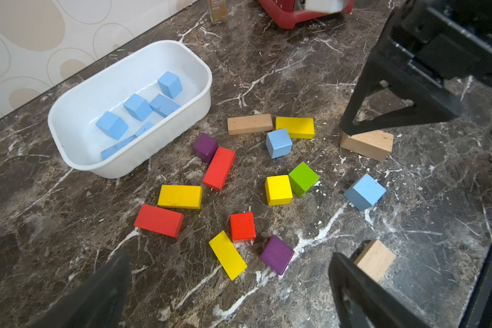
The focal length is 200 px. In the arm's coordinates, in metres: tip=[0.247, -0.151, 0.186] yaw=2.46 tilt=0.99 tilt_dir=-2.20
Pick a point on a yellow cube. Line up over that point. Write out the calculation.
Yellow cube: pixel (278, 189)
Spot straight below the gripper: (241, 267)
Gap right in the picture: about 0.053 m
Gap up in the picture: about 0.085 m
Picture right, in the arm's axes = (cos(yaw), sin(yaw)) = (cos(2.46), sin(2.46)) = (-0.777, 0.630)
Picture up, in the arm's axes = (-sin(yaw), cos(yaw)) = (-0.630, -0.777)
Move = gap right * picture right + gap up * picture up = 0.053 * (-0.777, 0.630) + 0.085 * (-0.630, -0.777) = (-0.095, -0.033) m
Target = tip + move = (0.247, -0.151) + (-0.095, -0.033) = (0.152, -0.184) m
Distance to move = sqrt((-0.095)^2 + (-0.033)^2) = 0.101 m
Lined up already (within 0.02 m)? 0.101 >= 0.02, so no
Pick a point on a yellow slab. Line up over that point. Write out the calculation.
Yellow slab: pixel (231, 260)
Spot straight below the gripper: (241, 267)
Gap right in the picture: about -0.013 m
Gap up in the picture: about 0.008 m
Picture right, in the arm's axes = (cos(yaw), sin(yaw)) = (cos(2.46), sin(2.46)) = (-0.777, 0.630)
Picture up, in the arm's axes = (-sin(yaw), cos(yaw)) = (-0.630, -0.777)
Move = gap right * picture right + gap up * picture up = -0.013 * (-0.777, 0.630) + 0.008 * (-0.630, -0.777) = (0.005, -0.014) m
Target = tip + move = (0.247, -0.151) + (0.005, -0.014) = (0.252, -0.165) m
Distance to move = sqrt(0.005^2 + (-0.014)^2) = 0.015 m
Lined up already (within 0.02 m)? 0.015 < 0.02, so yes
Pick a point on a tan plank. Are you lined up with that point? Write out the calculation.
Tan plank: pixel (257, 123)
Spot straight below the gripper: (241, 267)
Gap right in the picture: about 0.033 m
Gap up in the picture: about 0.198 m
Picture right, in the arm's axes = (cos(yaw), sin(yaw)) = (cos(2.46), sin(2.46)) = (-0.777, 0.630)
Picture up, in the arm's axes = (-sin(yaw), cos(yaw)) = (-0.630, -0.777)
Move = gap right * picture right + gap up * picture up = 0.033 * (-0.777, 0.630) + 0.198 * (-0.630, -0.777) = (-0.150, -0.133) m
Target = tip + move = (0.247, -0.151) + (-0.150, -0.133) = (0.097, -0.284) m
Distance to move = sqrt((-0.150)^2 + (-0.133)^2) = 0.200 m
Lined up (within 0.02 m)? 0.200 >= 0.02, so no
